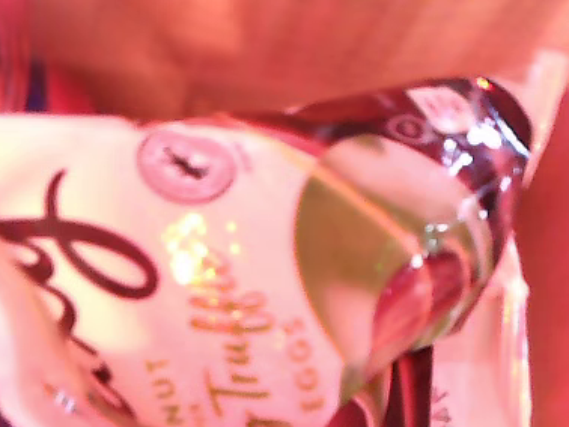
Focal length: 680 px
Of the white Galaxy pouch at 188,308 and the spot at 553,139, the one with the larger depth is the spot at 553,139.
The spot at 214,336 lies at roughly 9 cm from the camera.
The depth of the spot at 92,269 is 9 cm.
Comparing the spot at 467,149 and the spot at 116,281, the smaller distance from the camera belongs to the spot at 116,281.
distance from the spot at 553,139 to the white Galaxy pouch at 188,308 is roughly 24 cm
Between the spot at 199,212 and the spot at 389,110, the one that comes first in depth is the spot at 199,212.
